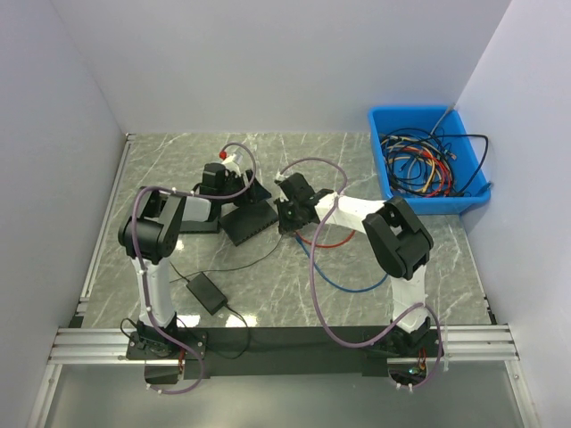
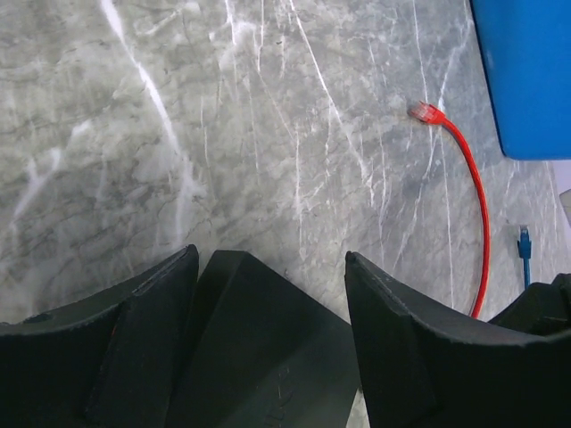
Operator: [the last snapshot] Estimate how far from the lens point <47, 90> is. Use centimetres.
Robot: 12.3 cm.
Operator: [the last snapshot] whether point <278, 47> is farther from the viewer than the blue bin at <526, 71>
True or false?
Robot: False.
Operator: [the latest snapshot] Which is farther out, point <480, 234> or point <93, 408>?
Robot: Point <480, 234>.
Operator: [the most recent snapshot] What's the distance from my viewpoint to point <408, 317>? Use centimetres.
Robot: 8.0 cm.
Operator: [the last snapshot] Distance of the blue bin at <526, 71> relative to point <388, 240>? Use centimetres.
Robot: 27.3 cm.
